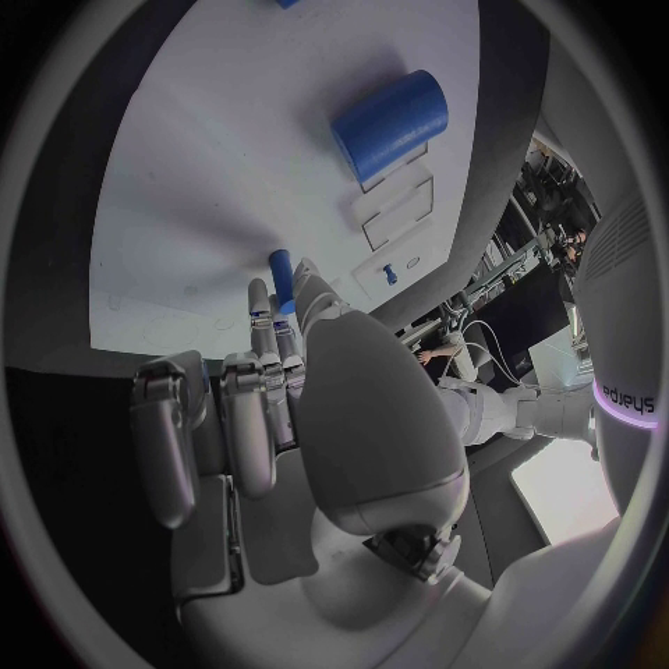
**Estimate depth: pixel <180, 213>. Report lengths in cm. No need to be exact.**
8 centimetres.

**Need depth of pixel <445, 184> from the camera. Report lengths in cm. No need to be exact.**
15 centimetres.

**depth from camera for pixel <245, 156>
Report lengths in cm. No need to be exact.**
8 centimetres.

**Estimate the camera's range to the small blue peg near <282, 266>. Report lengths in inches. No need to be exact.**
5 inches.

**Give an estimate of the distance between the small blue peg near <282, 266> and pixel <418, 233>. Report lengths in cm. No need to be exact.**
17 centimetres.

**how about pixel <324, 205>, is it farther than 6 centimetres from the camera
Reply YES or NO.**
YES.

